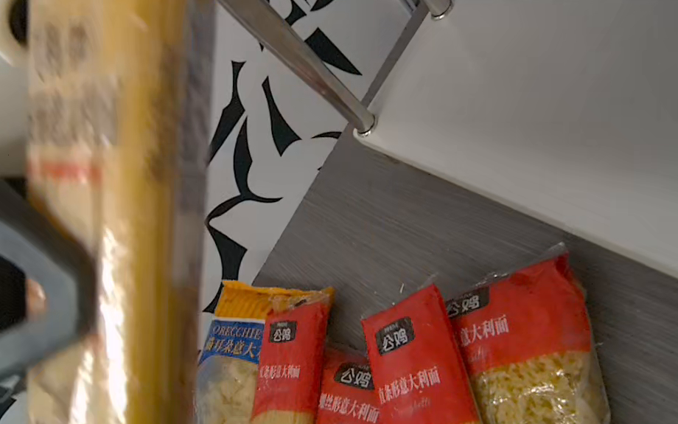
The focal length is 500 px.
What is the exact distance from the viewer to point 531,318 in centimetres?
39.2

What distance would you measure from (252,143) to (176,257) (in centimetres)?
64.8

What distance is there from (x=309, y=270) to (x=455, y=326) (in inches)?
10.42

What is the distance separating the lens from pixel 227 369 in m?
0.591

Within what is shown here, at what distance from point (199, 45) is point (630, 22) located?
0.438 metres

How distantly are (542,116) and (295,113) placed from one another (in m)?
0.411

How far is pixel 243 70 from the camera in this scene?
2.305 ft

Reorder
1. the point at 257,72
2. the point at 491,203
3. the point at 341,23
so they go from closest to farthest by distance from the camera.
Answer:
the point at 491,203 → the point at 257,72 → the point at 341,23

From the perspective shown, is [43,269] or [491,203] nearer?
[43,269]

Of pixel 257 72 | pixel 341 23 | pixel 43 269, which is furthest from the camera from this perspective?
pixel 341 23

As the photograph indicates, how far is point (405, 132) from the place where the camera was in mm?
555

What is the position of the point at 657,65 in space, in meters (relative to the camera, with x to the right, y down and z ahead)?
(0.243, -0.106, 0.400)

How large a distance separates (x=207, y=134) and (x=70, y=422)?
3.15 inches

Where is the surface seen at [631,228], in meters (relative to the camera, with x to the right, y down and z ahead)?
(0.199, 0.010, 0.362)

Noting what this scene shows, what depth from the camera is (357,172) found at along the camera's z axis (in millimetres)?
683

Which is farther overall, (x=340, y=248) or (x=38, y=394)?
(x=340, y=248)

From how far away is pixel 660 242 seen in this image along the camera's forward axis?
346 millimetres

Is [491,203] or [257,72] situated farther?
[257,72]

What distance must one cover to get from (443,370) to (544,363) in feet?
0.239

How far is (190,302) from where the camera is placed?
118mm

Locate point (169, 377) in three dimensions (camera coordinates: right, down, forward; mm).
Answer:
(-40, 36, 114)

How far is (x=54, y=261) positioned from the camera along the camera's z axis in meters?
0.121

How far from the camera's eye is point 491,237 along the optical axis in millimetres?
508
